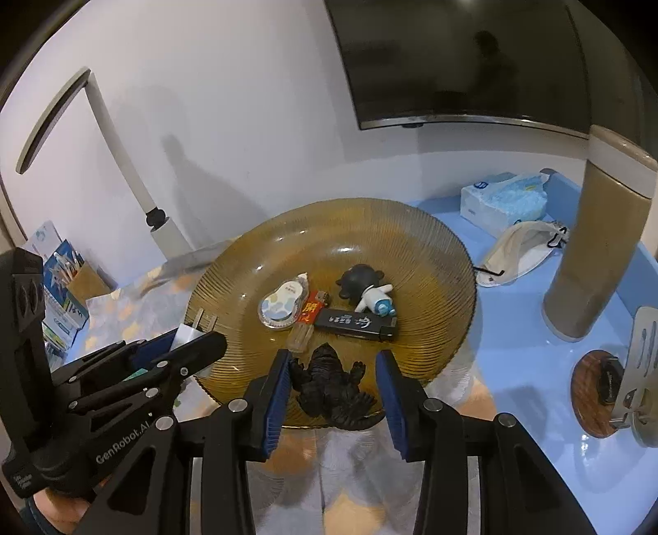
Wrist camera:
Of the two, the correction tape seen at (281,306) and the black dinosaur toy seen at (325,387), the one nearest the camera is the black dinosaur toy.
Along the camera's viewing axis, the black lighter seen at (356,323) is 9.5 inches out.
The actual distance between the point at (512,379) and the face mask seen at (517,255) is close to 6.1 inches.
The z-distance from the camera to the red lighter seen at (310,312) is 10.5 inches.
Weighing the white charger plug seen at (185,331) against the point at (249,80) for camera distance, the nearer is the white charger plug seen at (185,331).
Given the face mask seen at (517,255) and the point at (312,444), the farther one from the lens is the face mask seen at (517,255).
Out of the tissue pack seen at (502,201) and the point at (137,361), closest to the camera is the point at (137,361).
